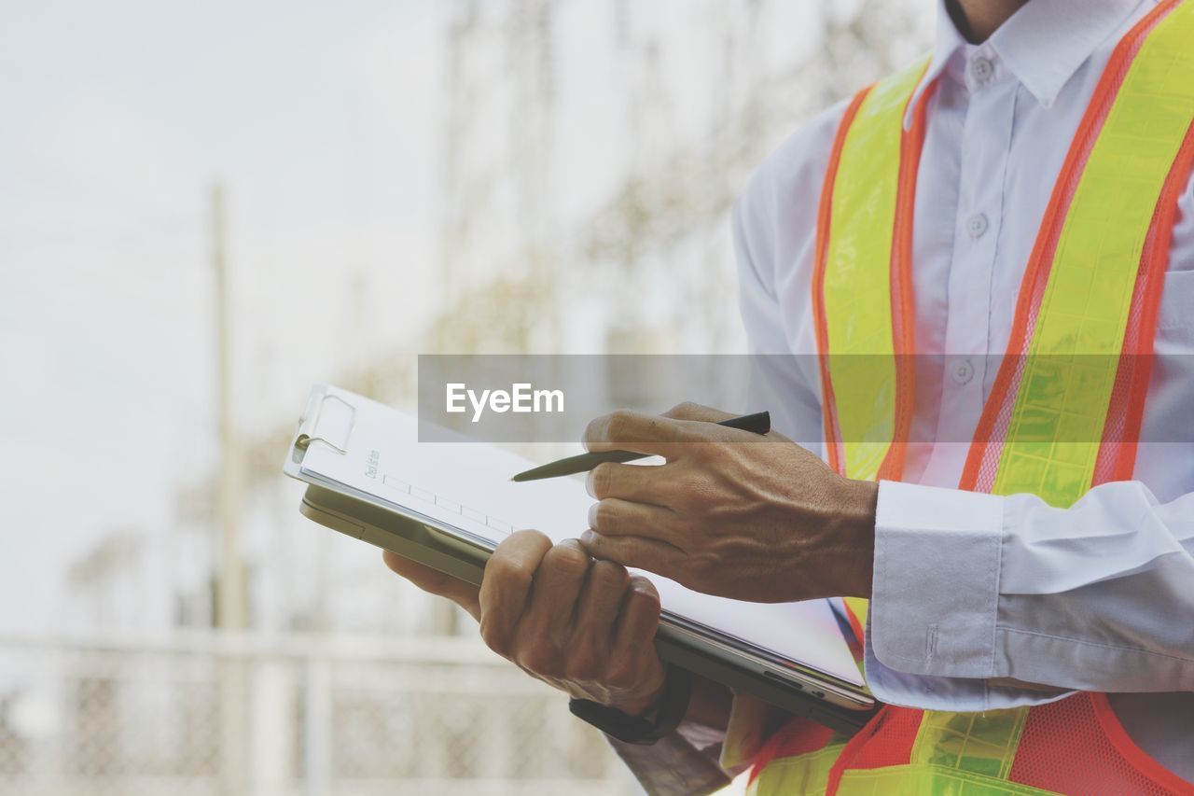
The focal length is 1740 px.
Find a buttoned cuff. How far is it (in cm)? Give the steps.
Pixel: (935, 581)
Endpoints: (935, 488), (935, 675)
Size in pixels = 675 - 488 = 187 px
Real size ≈ 8.5 cm
Depth = focal length · real size / size in pixels = 1740 · 8.5 / 187 = 79.1 cm
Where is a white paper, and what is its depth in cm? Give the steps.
Pixel: (540, 507)
Endpoints: (320, 421), (855, 664)
Size in pixels = √((855 - 320)² + (664 - 421)²) = 588 px
Real size ≈ 29.9 cm
Depth = focal length · real size / size in pixels = 1740 · 29.9 / 588 = 88.5 cm
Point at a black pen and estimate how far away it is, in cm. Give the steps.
Pixel: (630, 455)
Endpoints: (510, 480), (770, 417)
Size in pixels = √((770 - 510)² + (480 - 417)²) = 268 px
Real size ≈ 12.7 cm
Depth = focal length · real size / size in pixels = 1740 · 12.7 / 268 = 82.5 cm
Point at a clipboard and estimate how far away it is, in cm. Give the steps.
Pixel: (489, 509)
Endpoints: (298, 428), (875, 705)
Size in pixels = √((875 - 298)² + (705 - 428)²) = 640 px
Real size ≈ 31.5 cm
Depth = focal length · real size / size in pixels = 1740 · 31.5 / 640 = 85.6 cm
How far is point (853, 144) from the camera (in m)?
1.015
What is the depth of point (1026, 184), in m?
0.909
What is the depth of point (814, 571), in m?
0.808
